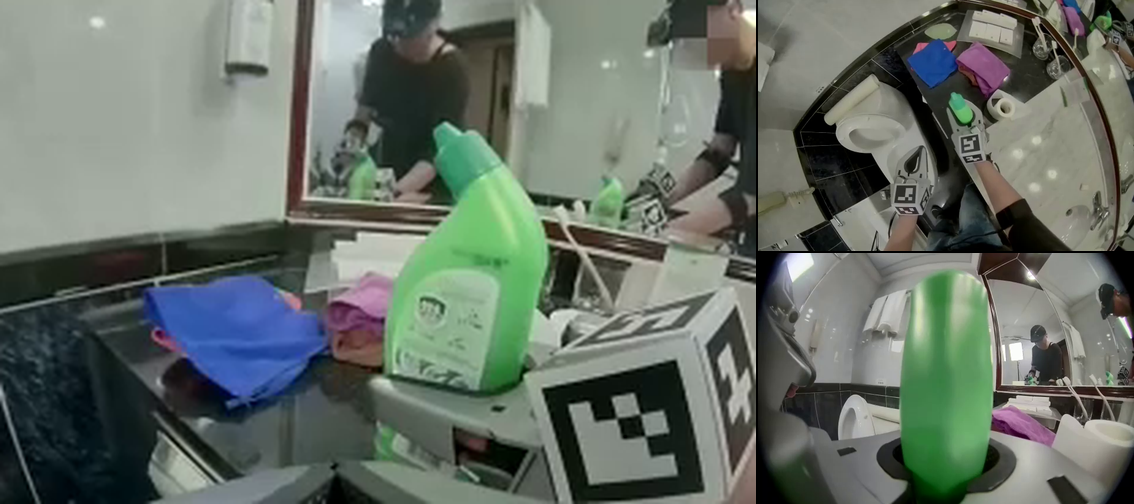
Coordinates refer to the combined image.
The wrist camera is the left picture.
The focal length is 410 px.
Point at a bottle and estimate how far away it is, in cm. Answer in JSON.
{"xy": [467, 275], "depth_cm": 20.9}
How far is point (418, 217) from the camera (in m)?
0.70
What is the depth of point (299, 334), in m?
0.42
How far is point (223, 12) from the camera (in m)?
0.53
